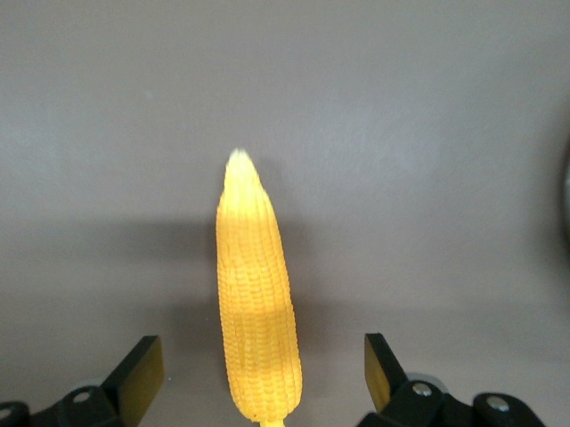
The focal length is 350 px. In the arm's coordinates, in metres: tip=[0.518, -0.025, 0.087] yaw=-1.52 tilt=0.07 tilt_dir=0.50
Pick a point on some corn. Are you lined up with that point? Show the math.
Corn: at (256, 307)
Going straight down, the gripper lands at: (271, 307)
Gap right in the picture ~ -0.009 m
Gap up in the picture ~ 0.001 m
Picture right, in the arm's axes = (cos(yaw), sin(yaw)) = (cos(-1.52), sin(-1.52)) = (0.051, -0.999)
Picture up, in the arm's axes = (-sin(yaw), cos(yaw)) = (0.999, 0.051)
Move = gap right * picture right + gap up * picture up = -0.009 * (0.051, -0.999) + 0.001 * (0.999, 0.051) = (0.001, 0.009) m
Goal = tip + move = (0.518, -0.025) + (0.001, 0.009) = (0.519, -0.016) m
Length of the move = sqrt(0.001**2 + 0.009**2) = 0.009 m
Lined up (within 0.02 m)? 0.009 < 0.02, so yes
